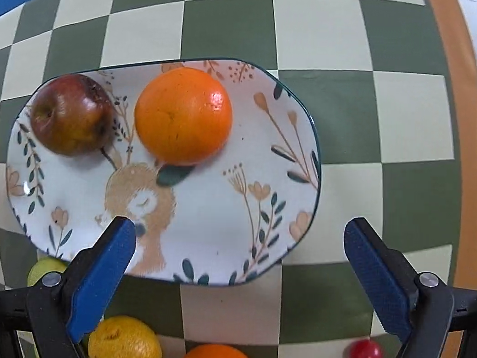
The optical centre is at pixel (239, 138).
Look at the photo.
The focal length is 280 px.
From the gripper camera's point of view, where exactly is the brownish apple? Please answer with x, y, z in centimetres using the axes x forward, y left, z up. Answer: [16.4, 11.0, 1.7]
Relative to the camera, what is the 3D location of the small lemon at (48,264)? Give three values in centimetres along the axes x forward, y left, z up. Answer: [17.9, 15.7, -10.1]
